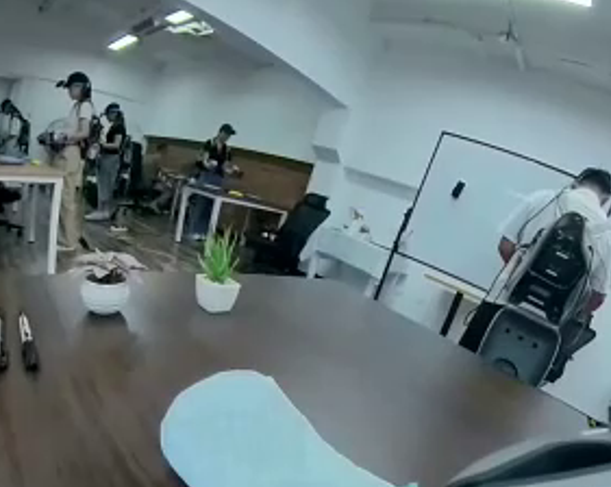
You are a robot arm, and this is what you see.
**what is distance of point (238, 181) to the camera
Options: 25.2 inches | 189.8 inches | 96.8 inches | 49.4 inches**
189.8 inches

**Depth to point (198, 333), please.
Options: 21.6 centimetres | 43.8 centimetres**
43.8 centimetres

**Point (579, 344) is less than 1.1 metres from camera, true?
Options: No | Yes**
No

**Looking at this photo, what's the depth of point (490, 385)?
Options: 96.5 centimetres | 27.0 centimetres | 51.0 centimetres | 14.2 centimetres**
51.0 centimetres

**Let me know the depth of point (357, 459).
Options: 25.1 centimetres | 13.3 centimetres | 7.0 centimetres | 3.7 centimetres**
25.1 centimetres

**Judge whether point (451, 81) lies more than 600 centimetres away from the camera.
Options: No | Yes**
No

